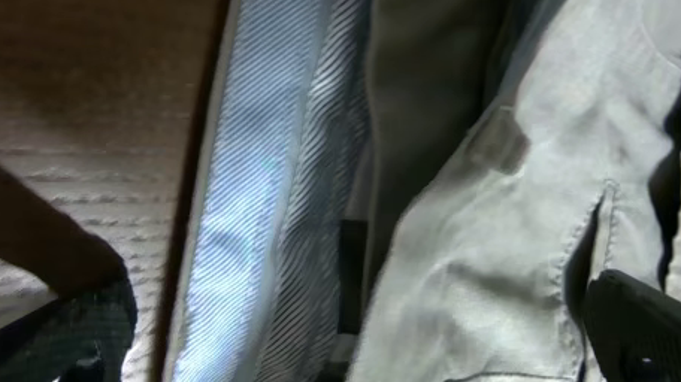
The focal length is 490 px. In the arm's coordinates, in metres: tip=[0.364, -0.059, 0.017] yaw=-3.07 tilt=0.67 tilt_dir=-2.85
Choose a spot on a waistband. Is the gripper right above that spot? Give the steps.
Waistband: at (275, 157)
Where the gripper would land: (356, 298)
Gap right in the picture ≈ -0.003 m
Gap up in the picture ≈ 0.022 m
Picture right, in the arm's axes = (cos(yaw), sin(yaw)) = (cos(-3.07), sin(-3.07)) = (-0.997, -0.072)
Picture up, in the arm's axes = (-sin(yaw), cos(yaw)) = (0.072, -0.997)
Move = gap right × picture right + gap up × picture up = -0.003 × (-0.997, -0.072) + 0.022 × (0.072, -0.997) = (0.005, -0.022) m
New position = tip + move = (0.364, -0.059) + (0.005, -0.022) = (0.369, -0.081) m
Distance to move = √(0.005² + (-0.022)²) = 0.023 m
Lined up (within 0.02 m)? 0.023 ≥ 0.02, so no
